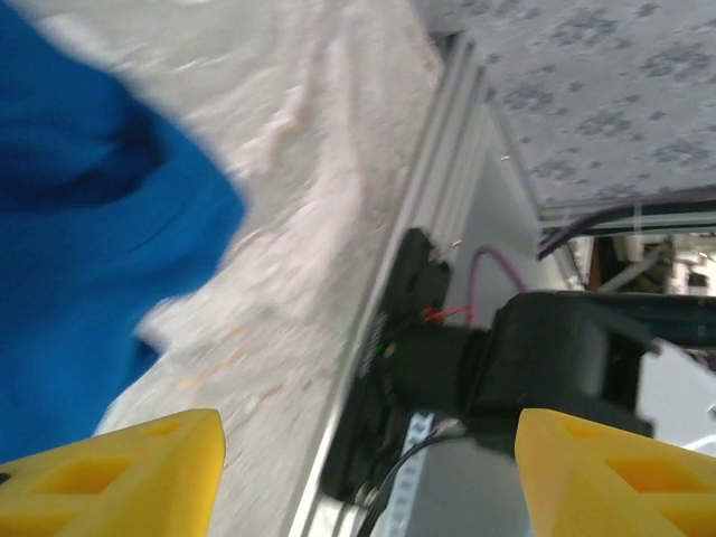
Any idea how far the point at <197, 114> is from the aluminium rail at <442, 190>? 0.233 m
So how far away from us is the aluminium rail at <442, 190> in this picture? 0.381 m
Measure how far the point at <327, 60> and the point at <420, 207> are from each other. 0.135 m
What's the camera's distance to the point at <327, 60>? 0.264 m
